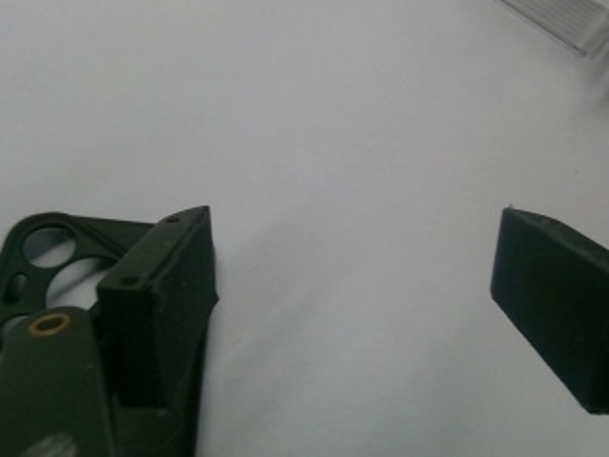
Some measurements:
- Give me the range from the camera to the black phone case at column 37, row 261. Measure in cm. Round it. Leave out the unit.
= 16
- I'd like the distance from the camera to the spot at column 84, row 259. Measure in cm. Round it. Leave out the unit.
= 17
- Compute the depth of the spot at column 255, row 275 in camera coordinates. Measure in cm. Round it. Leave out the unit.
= 18
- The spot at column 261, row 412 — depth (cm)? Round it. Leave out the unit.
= 16
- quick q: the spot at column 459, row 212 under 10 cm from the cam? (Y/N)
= N
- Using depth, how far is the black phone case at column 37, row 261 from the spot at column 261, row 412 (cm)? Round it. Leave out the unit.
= 11
